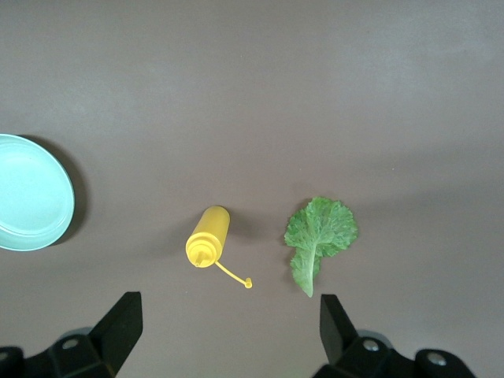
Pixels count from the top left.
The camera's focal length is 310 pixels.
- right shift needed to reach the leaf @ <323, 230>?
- yes
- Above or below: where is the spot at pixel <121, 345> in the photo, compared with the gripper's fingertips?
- below
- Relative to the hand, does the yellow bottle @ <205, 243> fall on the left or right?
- left
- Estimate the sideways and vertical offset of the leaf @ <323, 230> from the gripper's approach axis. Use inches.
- right: 5.2in, down: 1.9in
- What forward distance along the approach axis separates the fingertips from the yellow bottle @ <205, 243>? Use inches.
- about 8.6in
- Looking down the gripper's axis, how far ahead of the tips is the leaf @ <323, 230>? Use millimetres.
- about 346mm
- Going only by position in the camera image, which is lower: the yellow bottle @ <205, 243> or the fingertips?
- the fingertips
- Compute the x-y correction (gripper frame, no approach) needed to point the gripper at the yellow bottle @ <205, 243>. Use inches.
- left: 1.9in, down: 1.3in
